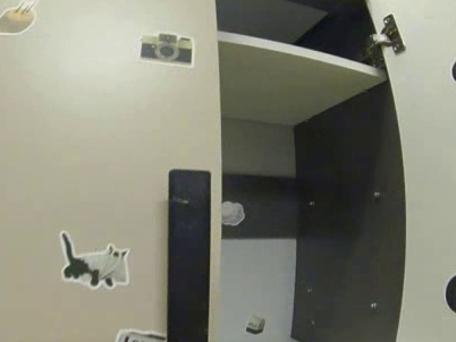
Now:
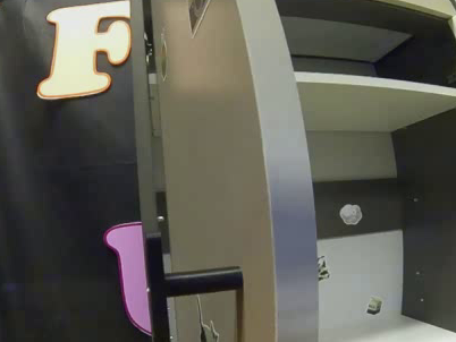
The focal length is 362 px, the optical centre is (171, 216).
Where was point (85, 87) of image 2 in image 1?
out of view
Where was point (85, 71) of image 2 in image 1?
out of view
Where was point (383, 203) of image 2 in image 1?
[275, 205]
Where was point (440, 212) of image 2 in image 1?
[339, 218]
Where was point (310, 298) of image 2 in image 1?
moved
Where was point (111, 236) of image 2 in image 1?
out of view
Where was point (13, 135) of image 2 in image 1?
out of view
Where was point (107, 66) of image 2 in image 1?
hidden
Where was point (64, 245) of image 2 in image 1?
out of view
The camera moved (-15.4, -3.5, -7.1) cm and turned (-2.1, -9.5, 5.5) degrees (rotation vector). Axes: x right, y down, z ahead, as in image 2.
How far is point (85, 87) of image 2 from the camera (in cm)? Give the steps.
In image 1: out of view, so can't triangulate
Depth by eye ≈ 75.1 cm
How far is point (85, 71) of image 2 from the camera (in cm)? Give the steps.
In image 1: out of view, so can't triangulate
Depth by eye ≈ 75.0 cm
